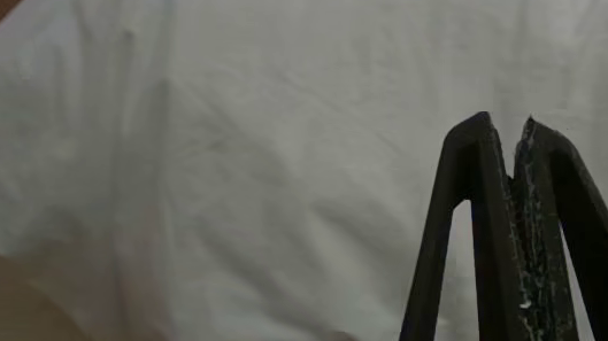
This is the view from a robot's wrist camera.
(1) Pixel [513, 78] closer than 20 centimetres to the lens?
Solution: no
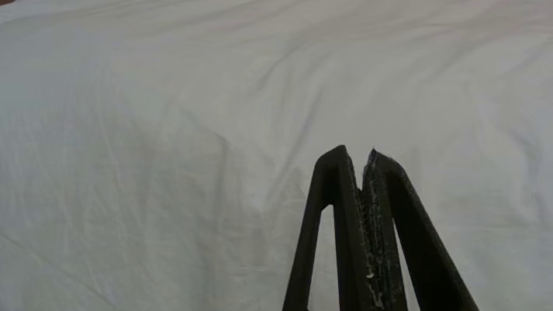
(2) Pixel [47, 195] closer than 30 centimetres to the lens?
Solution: no
